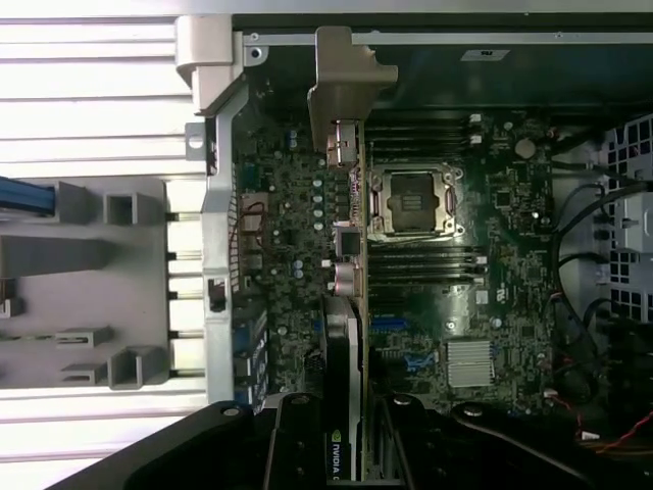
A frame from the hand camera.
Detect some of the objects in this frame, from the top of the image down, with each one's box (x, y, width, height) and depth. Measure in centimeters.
1. green computer motherboard: [236, 112, 317, 300]; 40.4 cm
2. black cable: [551, 120, 71, 36]; 41.6 cm
3. black cable: [551, 160, 90, 25]; 41.7 cm
4. blue plastic part: [241, 162, 19, 29]; 38.9 cm
5. blue plastic part: [0, 177, 56, 38]; 32.2 cm
6. black cable: [558, 252, 51, 15]; 41.4 cm
7. black cable: [540, 293, 24, 52]; 40.6 cm
8. black cable: [583, 298, 37, 30]; 38.8 cm
9. blue plastic part: [233, 321, 21, 31]; 28.4 cm
10. silver heat sink: [447, 340, 47, 48]; 39.9 cm
11. blue plastic part: [404, 353, 31, 20]; 39.5 cm
12. black cable: [552, 359, 48, 46]; 40.1 cm

